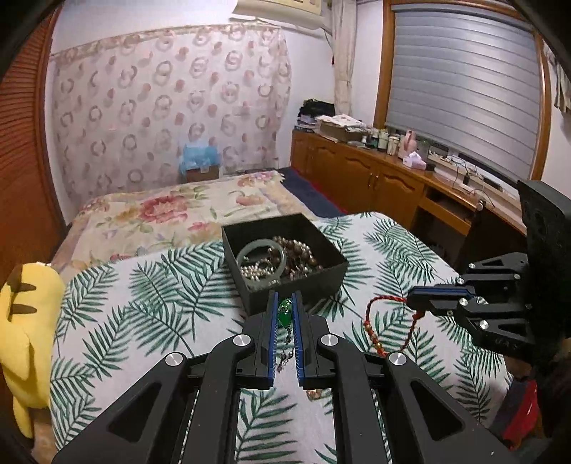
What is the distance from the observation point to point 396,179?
1274mm

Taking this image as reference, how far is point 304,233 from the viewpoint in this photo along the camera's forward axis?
343mm

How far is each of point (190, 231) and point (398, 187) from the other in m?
1.249

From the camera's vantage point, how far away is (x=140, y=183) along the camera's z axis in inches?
65.20

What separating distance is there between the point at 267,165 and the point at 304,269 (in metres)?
2.067

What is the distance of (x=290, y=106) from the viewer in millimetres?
1960

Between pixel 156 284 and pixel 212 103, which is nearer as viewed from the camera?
pixel 156 284

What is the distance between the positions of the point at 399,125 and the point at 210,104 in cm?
169.7

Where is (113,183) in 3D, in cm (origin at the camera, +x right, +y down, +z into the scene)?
(-157.4, -54.4, 149.9)

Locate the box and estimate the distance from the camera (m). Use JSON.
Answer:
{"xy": [286, 264], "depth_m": 0.286}

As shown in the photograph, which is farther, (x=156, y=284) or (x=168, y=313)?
(x=156, y=284)

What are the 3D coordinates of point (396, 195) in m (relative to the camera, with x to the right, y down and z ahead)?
(0.735, -0.317, 1.296)

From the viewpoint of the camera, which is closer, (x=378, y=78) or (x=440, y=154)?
(x=440, y=154)

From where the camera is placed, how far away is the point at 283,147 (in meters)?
2.206

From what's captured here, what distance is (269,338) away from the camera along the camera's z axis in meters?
0.083

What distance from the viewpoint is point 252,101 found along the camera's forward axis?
68.94 inches

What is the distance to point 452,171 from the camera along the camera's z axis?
1182mm

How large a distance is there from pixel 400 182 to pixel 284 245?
125.9 cm

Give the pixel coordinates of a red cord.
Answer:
(389,321)

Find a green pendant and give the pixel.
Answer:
(284, 316)
